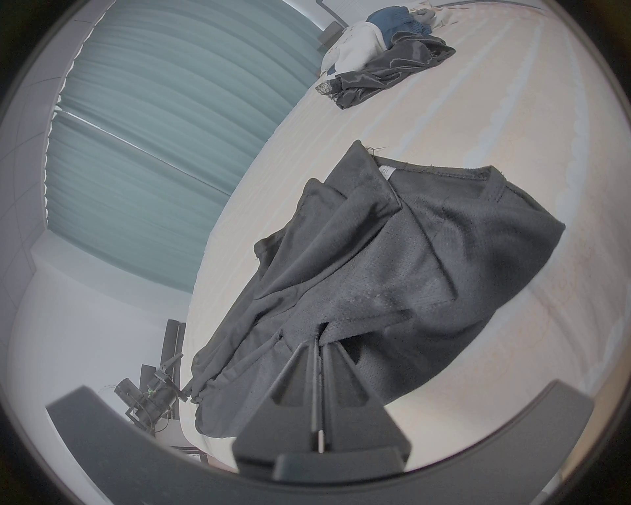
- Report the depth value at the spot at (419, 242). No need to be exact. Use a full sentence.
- Measured from the camera, the spot at (419, 242) is 9 cm away.
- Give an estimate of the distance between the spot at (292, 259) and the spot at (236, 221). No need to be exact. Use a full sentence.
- The direct distance between the spot at (292, 259) and the spot at (236, 221) works out to 51 cm.
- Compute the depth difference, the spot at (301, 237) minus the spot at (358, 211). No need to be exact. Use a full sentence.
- From the viewpoint, the spot at (301, 237) is farther than the spot at (358, 211) by approximately 8 cm.
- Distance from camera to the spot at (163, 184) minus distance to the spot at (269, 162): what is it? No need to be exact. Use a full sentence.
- From the viewpoint, the spot at (163, 184) is farther than the spot at (269, 162) by approximately 58 cm.
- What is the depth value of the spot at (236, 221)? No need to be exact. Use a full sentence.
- The depth at the spot at (236, 221) is 60 cm.
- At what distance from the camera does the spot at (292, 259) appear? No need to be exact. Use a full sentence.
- From where the picture was taken, the spot at (292, 259) is about 19 cm away.
